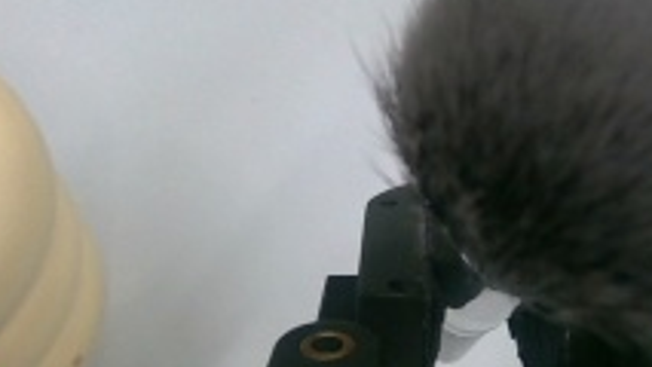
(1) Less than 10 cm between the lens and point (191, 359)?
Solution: no
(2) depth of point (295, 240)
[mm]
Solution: 265
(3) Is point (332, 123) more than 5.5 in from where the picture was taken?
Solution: yes
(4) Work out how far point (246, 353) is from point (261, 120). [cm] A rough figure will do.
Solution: 10
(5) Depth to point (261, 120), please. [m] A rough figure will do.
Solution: 0.29
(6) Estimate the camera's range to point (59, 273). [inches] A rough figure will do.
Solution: 7
